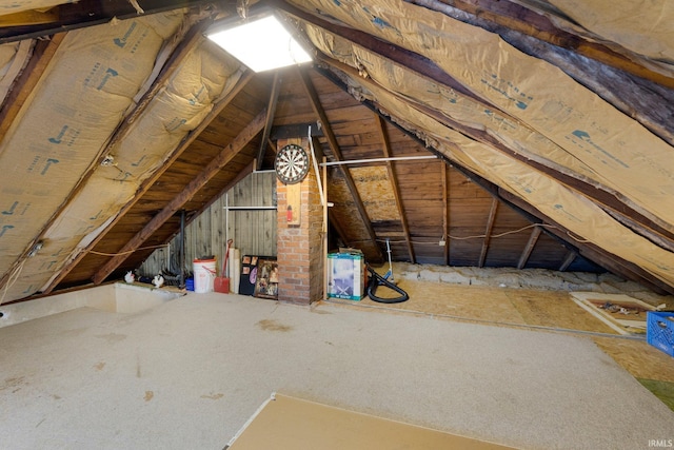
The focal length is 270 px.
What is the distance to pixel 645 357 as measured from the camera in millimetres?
2207

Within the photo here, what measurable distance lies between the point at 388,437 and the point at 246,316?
2146mm

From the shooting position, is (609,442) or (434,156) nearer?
(609,442)

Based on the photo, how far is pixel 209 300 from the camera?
3584 mm

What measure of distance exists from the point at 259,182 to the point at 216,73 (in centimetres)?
190

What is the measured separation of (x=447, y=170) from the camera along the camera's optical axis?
3354mm

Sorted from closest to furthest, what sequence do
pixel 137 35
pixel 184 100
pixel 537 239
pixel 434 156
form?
pixel 137 35 < pixel 184 100 < pixel 434 156 < pixel 537 239

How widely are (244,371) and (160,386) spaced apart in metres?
0.55

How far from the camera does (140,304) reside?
4.18 m

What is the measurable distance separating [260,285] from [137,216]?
1860 millimetres

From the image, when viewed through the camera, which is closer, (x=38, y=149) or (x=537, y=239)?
(x=38, y=149)

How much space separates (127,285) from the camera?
4246 mm

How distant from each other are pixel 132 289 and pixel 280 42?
4.35 m

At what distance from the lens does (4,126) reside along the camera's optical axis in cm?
171

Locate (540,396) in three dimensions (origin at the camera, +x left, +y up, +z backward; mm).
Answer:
(-1334, -1124, -1741)

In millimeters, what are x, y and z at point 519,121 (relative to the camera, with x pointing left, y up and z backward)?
(-773, 437, -1125)

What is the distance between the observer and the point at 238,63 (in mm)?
2309

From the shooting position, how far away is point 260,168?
394 centimetres

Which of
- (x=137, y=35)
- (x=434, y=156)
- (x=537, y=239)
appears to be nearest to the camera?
(x=137, y=35)

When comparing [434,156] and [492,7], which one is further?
[434,156]

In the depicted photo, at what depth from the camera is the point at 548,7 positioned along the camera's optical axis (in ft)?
2.16

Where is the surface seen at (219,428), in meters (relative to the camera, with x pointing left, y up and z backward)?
(0.65, -1.13, -1.48)

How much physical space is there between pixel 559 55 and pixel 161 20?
86.1 inches
